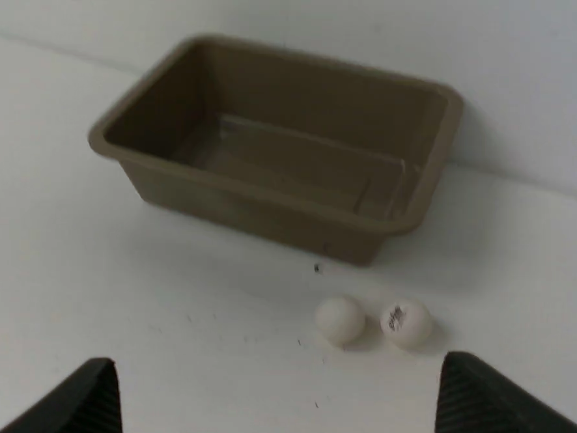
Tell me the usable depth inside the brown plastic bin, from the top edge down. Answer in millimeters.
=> 92 millimeters
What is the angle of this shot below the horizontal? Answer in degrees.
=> 45°
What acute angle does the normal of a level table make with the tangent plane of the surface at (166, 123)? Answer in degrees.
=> 14°
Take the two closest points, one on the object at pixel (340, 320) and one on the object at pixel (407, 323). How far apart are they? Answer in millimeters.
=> 12 millimeters
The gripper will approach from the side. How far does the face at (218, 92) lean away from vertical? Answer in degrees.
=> 8°
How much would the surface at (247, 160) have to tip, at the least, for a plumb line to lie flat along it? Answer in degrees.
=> 90°
